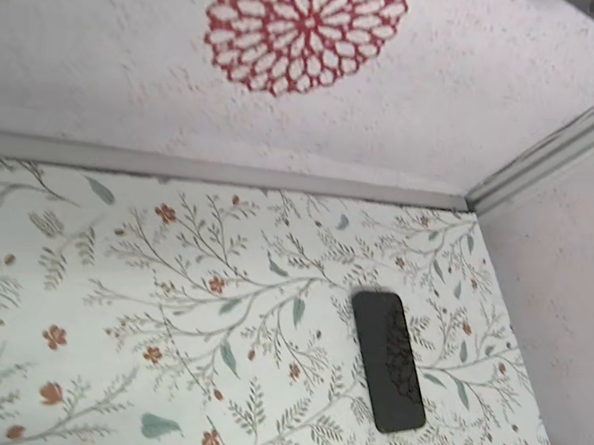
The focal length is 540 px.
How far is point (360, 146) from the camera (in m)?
0.629
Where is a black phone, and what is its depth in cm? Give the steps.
Position in the image: (377, 306)
Edges: (375, 291), (402, 429)
Span in pixels = √((402 - 375)² + (429 - 291)²) = 141 px
Physical span ≈ 14.2 cm
Distance = focal length × physical span / span in pixels = 540 × 14.2 / 141 = 54.4 cm
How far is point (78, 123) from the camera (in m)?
0.461
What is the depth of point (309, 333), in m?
0.528
